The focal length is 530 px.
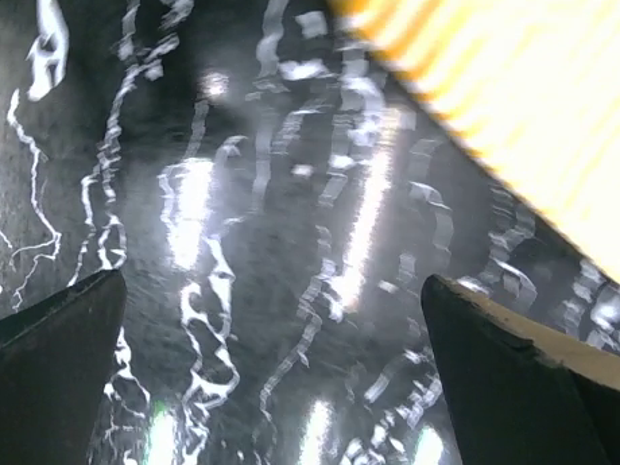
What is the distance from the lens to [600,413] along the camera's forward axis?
72 mm

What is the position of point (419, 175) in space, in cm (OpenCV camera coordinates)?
(5.8, -3.0, 28.4)

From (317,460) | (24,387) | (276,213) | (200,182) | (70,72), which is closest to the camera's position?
(24,387)

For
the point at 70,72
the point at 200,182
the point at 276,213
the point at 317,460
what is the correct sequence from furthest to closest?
the point at 317,460
the point at 276,213
the point at 200,182
the point at 70,72

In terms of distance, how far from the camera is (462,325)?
0.123 meters

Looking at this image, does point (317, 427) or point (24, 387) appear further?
point (317, 427)

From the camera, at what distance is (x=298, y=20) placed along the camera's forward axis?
0.755ft

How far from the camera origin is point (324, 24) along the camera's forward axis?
235 millimetres

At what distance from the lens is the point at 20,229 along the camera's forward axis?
22.0cm

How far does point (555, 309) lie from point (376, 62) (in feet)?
0.725

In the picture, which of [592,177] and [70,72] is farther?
[592,177]

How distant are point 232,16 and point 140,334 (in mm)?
158

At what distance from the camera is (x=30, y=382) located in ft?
0.299

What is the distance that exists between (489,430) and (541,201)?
0.239 meters

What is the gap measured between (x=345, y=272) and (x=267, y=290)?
45mm

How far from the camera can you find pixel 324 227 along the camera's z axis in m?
0.275

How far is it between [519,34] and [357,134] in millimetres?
98

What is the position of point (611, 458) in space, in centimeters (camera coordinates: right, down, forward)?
(3.9, 2.9, 7.0)

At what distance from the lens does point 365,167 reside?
27.0cm

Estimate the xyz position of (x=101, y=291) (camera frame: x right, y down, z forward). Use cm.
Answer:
(-5.1, 1.5, 12.6)

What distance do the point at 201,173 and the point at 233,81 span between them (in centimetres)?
4.4

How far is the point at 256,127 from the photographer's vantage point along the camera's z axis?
0.792ft

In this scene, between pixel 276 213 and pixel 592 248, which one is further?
pixel 592 248
